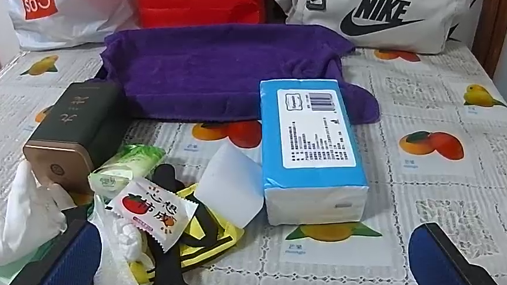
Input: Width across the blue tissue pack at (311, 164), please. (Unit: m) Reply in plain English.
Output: The blue tissue pack at (311, 164) is roughly 0.086 m across.
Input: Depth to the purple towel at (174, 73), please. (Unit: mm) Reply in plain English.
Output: The purple towel at (174, 73) sits 525 mm from the camera.
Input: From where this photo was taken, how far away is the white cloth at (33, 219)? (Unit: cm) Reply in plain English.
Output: From the lens, the white cloth at (33, 219) is about 27.2 cm away.
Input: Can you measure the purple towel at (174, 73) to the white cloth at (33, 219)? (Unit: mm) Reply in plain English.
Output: The estimated distance from the white cloth at (33, 219) to the purple towel at (174, 73) is 308 mm.
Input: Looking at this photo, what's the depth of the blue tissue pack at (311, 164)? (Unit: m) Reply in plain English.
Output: Measured from the camera, the blue tissue pack at (311, 164) is 0.303 m away.
